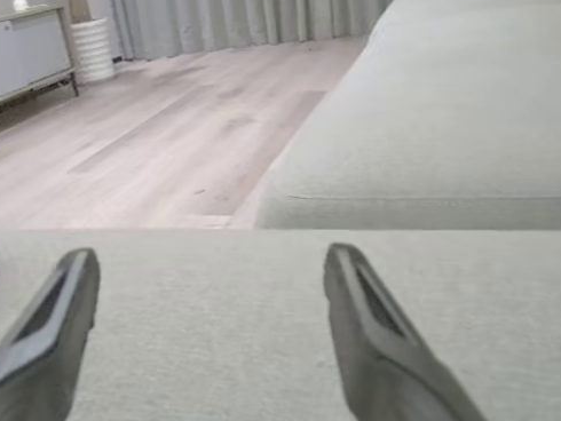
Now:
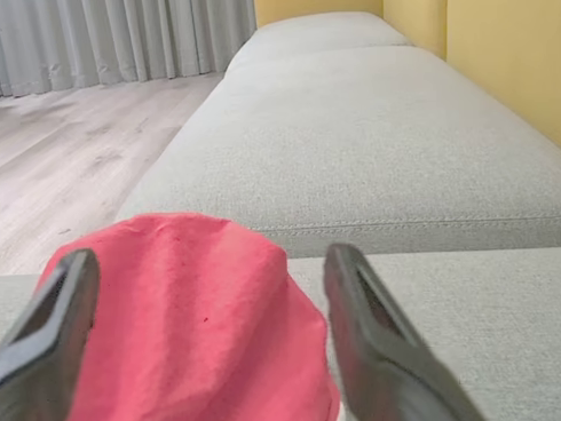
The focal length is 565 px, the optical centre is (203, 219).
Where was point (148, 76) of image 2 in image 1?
[279, 39]
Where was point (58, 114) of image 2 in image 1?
[190, 77]
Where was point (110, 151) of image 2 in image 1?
[242, 115]
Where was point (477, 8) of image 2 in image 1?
out of view
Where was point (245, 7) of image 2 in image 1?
out of view
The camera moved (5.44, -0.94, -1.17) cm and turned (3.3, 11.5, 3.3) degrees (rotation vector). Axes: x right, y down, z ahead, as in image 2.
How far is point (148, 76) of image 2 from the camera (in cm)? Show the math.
Same point in image 1: (279, 39)
Lens distortion: small
Without the rotation = (279, 39) rotated by (-3.3, -11.5, -3.3) degrees = (155, 74)
Disparity in x = 155 - 148 = 7 px, too small to triangulate
Estimated depth: about 372.7 cm
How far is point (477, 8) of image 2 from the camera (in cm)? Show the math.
Same point in image 1: out of view, so can't triangulate
Estimated depth: about 115.1 cm
